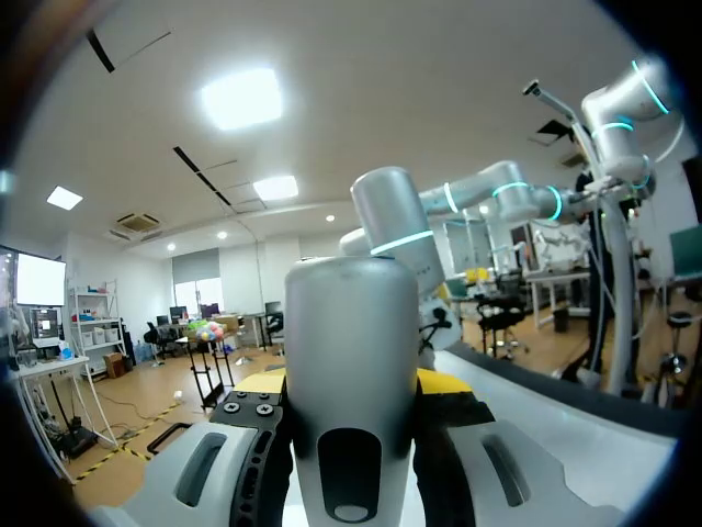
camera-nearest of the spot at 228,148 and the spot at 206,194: The spot at 228,148
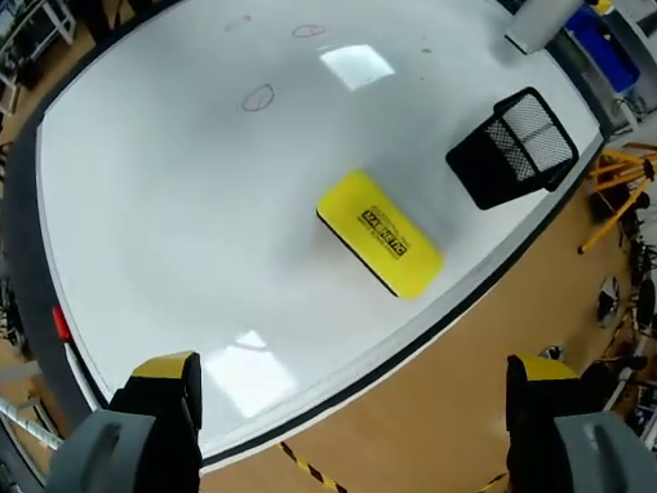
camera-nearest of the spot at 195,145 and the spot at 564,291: The spot at 195,145
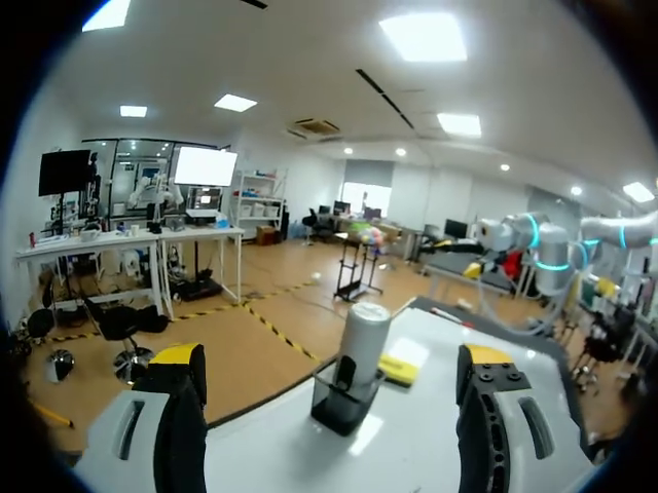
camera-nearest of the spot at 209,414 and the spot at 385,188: The spot at 209,414
